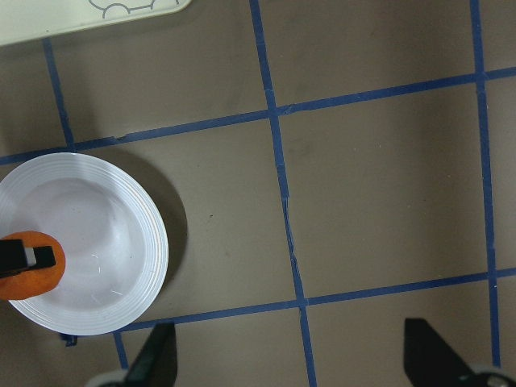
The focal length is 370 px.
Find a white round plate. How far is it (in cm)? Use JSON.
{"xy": [76, 197], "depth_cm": 44.8}
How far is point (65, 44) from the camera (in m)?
0.429
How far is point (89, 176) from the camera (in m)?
0.425
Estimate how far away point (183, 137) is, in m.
0.444
